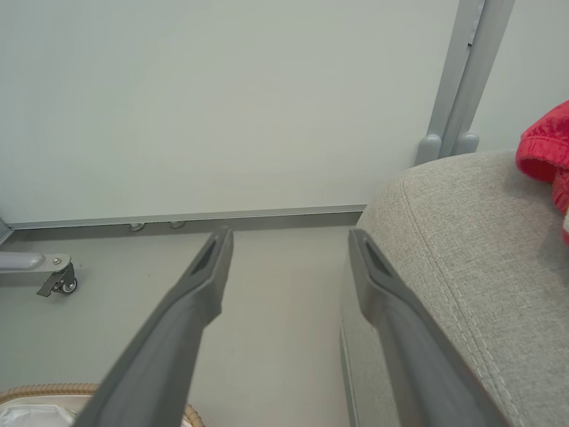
### is the camera less than 20 inches away from the point at (501,155)
A) No
B) Yes
B

### What's the spatial distance between the point at (58,180) and the point at (331,191)?
A) 5.2 inches
B) 13.8 inches
C) 8.4 inches
D) 22.5 inches
D

### Please report the distance between the lens and the point at (278,265).
A) 24.5 inches
B) 44.5 inches
C) 13.4 inches
A

